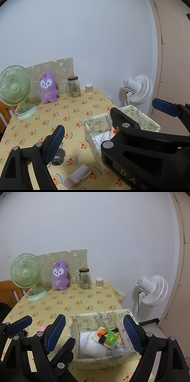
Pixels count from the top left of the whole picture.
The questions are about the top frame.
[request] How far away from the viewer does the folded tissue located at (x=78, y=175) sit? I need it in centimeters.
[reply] 16.7 cm
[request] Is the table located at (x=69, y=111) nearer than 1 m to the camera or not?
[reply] Yes
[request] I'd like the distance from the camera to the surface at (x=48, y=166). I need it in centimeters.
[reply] 19.3 cm
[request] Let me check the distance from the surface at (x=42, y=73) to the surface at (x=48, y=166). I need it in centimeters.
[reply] 61.4 cm
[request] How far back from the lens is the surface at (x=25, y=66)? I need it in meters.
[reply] 0.510 m
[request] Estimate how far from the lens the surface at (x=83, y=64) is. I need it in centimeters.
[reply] 68.8 cm
